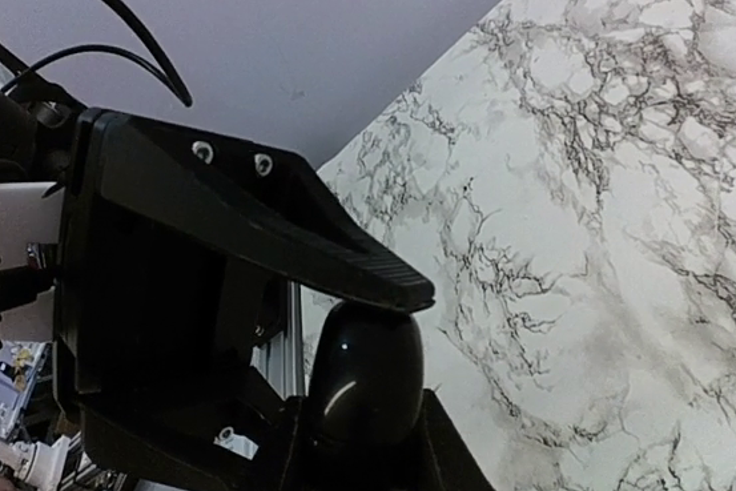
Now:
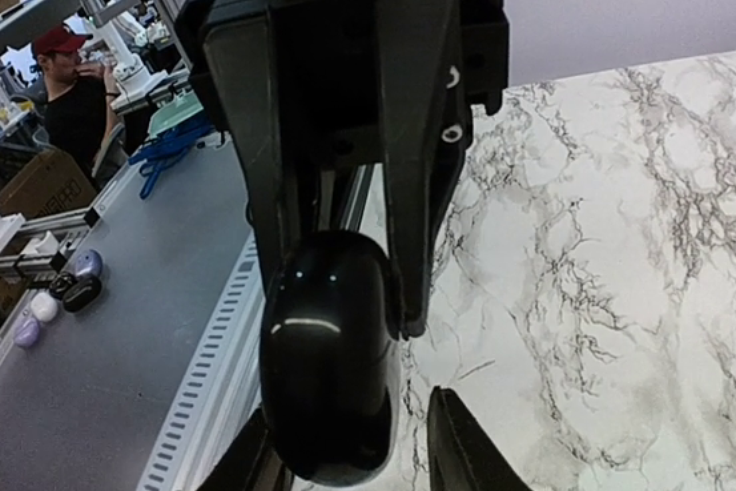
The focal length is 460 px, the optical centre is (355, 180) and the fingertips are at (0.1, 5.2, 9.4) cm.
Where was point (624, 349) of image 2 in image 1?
[560, 308]
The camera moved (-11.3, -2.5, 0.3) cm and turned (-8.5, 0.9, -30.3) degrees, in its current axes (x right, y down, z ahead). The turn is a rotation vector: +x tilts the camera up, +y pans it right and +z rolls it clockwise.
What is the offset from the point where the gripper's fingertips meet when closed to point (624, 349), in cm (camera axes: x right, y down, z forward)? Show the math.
Same point in image 1: (560, 308)
Lens distortion: too large to triangulate
Depth ≈ 26.8 cm
Right of the camera ≈ 18.8 cm
Down from the camera ≈ 11.8 cm
Offset = (right, down, depth) - fingertips = (18.8, 11.8, 26.8) - (0.1, 5.2, 9.4) = (18.7, 6.6, 17.4) cm
Is that point where the fingertips would close? no
